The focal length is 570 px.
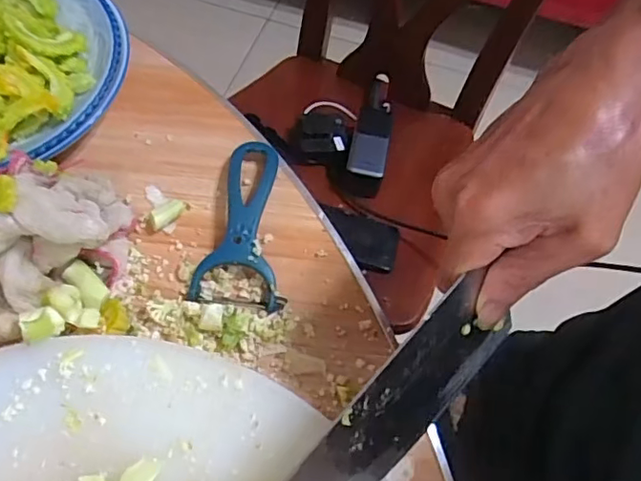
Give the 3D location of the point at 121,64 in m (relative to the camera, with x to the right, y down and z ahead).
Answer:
(-0.165, -0.146, 0.457)

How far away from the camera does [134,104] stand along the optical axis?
0.473 meters

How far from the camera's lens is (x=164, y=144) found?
45.5 centimetres

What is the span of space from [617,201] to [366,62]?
717mm

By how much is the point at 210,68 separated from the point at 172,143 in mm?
1330

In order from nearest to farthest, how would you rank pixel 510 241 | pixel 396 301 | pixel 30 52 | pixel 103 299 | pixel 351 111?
pixel 510 241 → pixel 103 299 → pixel 30 52 → pixel 396 301 → pixel 351 111

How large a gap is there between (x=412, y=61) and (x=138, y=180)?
0.618 metres

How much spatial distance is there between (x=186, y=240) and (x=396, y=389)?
0.205m

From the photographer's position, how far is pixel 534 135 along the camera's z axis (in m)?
0.272

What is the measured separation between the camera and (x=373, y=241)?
0.774 metres

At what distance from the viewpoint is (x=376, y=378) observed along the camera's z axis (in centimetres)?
26.3

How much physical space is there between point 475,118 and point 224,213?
0.629 metres

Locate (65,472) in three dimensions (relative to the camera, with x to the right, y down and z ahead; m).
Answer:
(-0.144, 0.132, 0.300)

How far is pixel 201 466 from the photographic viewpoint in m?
0.310

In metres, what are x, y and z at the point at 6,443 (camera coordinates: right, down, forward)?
(-0.182, 0.118, 0.304)

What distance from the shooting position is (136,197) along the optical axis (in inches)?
16.89

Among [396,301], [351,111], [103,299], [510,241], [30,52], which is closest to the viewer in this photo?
[510,241]

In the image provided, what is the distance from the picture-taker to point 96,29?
1.560ft

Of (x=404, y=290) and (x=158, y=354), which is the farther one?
(x=404, y=290)

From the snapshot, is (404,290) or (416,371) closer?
(416,371)

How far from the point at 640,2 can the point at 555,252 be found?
5.09 inches

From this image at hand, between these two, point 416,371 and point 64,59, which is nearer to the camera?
point 416,371

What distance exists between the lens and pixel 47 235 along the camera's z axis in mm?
334
